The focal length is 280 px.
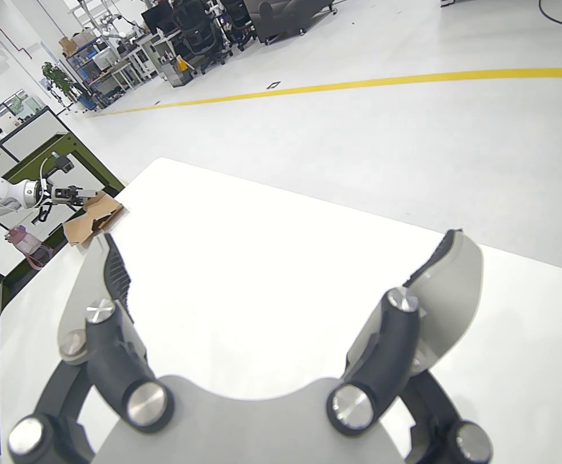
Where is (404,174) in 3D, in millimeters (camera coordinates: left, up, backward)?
(-549, 264, -1225)

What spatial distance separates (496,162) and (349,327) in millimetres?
1170

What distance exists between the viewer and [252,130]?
2.145 meters

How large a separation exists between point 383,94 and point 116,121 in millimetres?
4416

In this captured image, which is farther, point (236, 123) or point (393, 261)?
point (236, 123)

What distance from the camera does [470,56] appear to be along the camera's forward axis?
1584 millimetres

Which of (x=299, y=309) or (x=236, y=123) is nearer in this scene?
(x=299, y=309)

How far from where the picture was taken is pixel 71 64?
479.8 centimetres

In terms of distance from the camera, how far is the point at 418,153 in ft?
4.153

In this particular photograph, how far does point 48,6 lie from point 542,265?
7775mm

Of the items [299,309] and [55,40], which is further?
[55,40]

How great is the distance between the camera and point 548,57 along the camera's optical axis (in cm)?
130.4

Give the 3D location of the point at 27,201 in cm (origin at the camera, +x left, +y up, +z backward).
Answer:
(65.9, 7.8, -63.5)

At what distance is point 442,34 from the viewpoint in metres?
1.890

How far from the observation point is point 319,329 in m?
0.298

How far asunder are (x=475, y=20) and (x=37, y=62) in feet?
26.253

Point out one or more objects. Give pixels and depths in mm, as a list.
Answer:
- distant carton (93, 215): 665 mm

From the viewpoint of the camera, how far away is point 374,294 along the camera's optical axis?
296 mm
